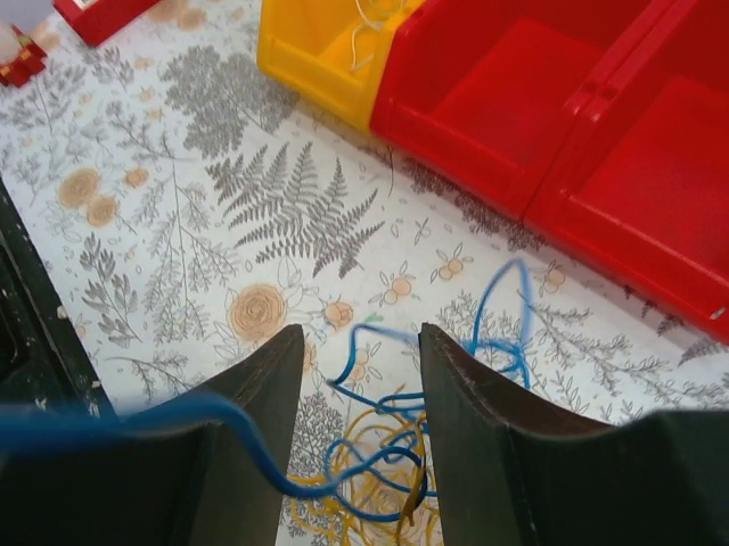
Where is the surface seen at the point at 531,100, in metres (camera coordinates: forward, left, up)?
(0.321, -0.120, 0.128)

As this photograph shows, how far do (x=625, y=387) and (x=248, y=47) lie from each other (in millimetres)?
403

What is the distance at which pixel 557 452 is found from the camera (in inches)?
1.73

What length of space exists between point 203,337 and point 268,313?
0.048 metres

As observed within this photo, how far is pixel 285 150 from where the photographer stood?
0.350m

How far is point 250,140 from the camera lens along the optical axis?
0.362 metres

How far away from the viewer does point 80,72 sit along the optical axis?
17.50 inches

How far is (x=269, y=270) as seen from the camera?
1.022 ft

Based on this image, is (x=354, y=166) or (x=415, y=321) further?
(x=354, y=166)

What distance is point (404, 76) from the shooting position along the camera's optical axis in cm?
28.4

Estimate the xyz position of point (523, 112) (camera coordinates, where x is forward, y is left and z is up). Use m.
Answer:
(0.318, -0.113, 0.119)

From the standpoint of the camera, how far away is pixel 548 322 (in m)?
0.261

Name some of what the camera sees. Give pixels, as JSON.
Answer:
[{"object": "yellow bin", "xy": [325, 51]}, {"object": "whitish wire", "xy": [370, 23]}, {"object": "cables", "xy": [387, 484]}]

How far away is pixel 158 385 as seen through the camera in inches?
11.60

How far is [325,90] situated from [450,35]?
3.64 inches

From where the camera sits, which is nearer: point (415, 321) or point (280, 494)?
point (280, 494)

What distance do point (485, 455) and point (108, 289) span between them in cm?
33.9

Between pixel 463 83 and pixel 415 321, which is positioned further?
pixel 463 83
